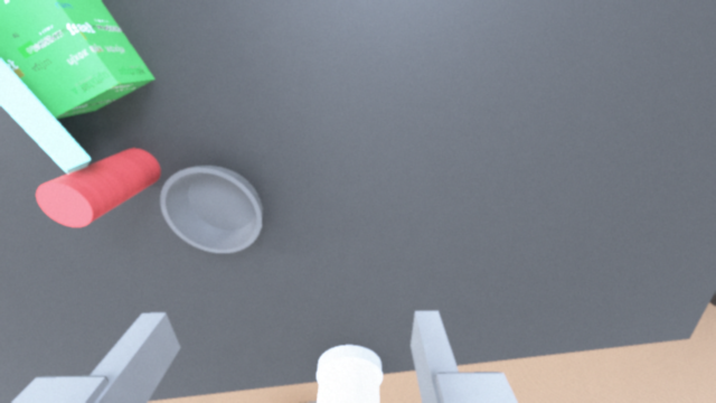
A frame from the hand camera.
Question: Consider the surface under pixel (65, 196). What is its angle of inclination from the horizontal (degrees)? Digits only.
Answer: 0

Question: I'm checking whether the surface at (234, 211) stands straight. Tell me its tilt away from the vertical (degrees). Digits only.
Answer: 90

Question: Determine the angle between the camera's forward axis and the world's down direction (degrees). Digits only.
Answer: 28

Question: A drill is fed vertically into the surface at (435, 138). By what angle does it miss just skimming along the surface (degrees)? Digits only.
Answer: 90

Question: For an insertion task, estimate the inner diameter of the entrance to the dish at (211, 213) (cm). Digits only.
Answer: 8.0

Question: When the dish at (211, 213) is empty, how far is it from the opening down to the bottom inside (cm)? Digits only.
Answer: 2.2

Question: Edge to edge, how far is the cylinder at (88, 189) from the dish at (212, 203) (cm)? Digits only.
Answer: 1.6

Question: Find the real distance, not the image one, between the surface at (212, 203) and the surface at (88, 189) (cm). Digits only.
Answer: 9.1

